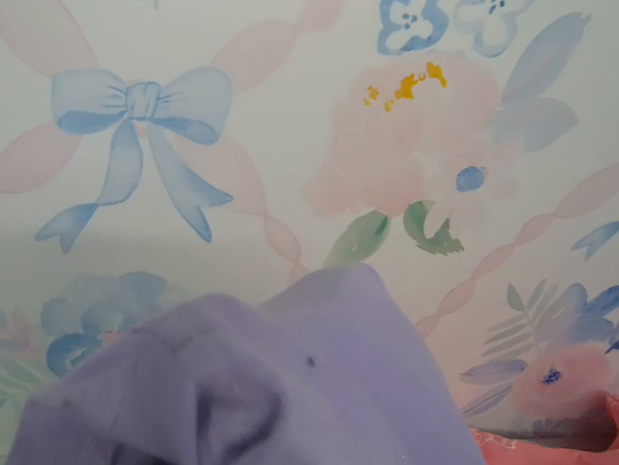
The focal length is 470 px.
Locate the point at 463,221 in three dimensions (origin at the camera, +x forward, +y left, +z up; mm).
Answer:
(529, -148, 14)

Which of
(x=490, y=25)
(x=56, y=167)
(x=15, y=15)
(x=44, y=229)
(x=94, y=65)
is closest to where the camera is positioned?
(x=15, y=15)

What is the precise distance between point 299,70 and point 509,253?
1.037ft

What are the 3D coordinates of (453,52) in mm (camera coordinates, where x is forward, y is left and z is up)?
(427, -117, 145)

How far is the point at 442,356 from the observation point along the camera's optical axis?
0.625 metres

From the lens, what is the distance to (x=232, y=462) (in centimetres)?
8.3

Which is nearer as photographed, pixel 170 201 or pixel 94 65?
pixel 94 65

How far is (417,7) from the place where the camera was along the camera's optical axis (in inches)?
15.53

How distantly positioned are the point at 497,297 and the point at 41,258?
488 mm

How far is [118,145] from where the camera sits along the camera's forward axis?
36.0 centimetres

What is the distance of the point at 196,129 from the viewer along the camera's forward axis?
0.378m

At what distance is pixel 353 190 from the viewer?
46.5 centimetres

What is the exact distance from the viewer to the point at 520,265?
0.589 m

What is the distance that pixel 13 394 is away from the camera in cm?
44.7

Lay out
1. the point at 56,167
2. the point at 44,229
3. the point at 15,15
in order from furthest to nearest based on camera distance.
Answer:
1. the point at 44,229
2. the point at 56,167
3. the point at 15,15

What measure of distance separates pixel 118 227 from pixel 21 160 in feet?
0.322

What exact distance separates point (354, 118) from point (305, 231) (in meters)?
0.110

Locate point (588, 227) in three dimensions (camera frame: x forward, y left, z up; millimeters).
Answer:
(590, -285, 11)

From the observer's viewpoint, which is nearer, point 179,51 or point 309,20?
point 179,51

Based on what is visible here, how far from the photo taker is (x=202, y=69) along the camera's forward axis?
0.355 m

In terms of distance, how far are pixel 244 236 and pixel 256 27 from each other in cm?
17.9

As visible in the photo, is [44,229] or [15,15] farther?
[44,229]

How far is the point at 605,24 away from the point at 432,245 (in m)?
0.235
